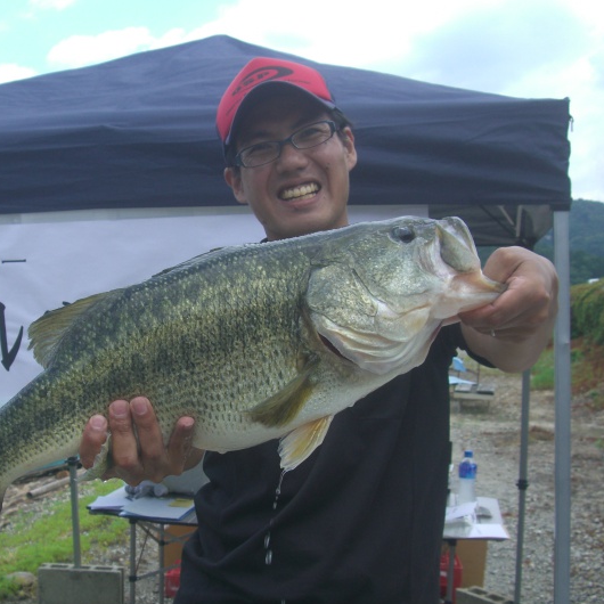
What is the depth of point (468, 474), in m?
4.914
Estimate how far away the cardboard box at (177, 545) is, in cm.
567.6
